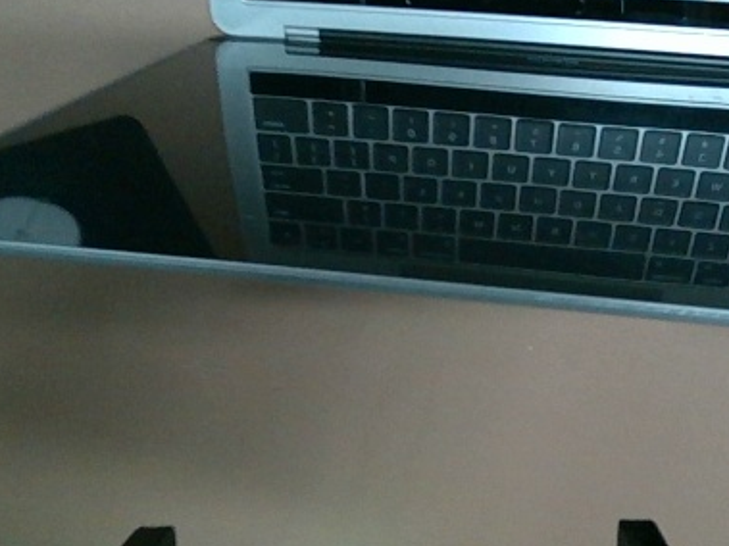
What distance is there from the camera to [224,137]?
0.802ft

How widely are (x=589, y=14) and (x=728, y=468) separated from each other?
25.2 cm

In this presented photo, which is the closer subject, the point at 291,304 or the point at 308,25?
the point at 308,25

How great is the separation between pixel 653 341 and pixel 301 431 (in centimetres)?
20.3

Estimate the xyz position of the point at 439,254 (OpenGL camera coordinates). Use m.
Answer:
(0.019, 0.005, -0.182)

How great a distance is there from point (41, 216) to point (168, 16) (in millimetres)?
185

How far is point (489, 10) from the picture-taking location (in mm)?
308

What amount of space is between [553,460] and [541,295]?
0.879 feet

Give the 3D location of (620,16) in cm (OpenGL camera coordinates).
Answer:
(10.6, 10.7, -29.7)

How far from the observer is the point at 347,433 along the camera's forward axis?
1.408 feet

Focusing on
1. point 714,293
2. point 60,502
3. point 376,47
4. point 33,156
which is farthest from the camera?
point 60,502

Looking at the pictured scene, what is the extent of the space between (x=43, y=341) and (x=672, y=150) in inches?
14.26

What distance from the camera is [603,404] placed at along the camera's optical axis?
38.4cm

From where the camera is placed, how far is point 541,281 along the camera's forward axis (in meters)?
0.171

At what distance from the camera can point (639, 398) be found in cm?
37.8

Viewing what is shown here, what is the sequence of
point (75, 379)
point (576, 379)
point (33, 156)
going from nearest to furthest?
point (33, 156)
point (576, 379)
point (75, 379)

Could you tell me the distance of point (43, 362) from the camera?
0.454 meters

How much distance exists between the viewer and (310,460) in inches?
17.45

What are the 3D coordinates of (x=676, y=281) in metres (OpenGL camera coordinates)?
(0.073, -0.002, -0.169)

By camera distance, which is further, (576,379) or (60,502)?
(60,502)

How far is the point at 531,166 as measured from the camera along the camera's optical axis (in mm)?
226

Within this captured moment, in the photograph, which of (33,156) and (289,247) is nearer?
(289,247)

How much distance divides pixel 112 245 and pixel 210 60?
0.161 metres
